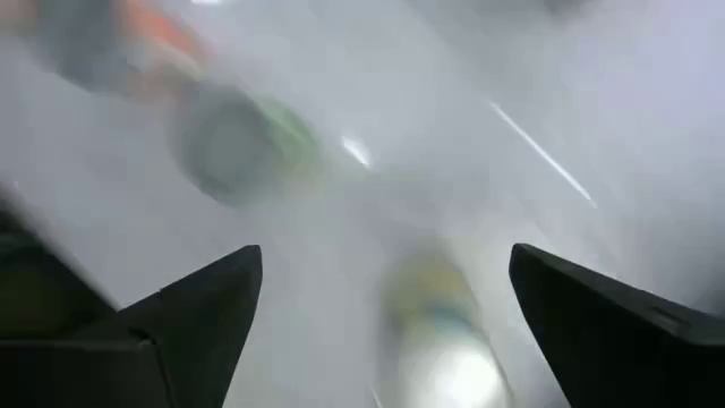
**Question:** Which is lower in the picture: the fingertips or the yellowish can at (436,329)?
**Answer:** the yellowish can at (436,329)

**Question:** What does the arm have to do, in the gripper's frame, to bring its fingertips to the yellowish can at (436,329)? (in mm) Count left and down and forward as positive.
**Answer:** -49, 135, 137

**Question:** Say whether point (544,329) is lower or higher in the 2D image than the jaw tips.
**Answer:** lower

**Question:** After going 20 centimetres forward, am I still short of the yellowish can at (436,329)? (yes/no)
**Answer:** no

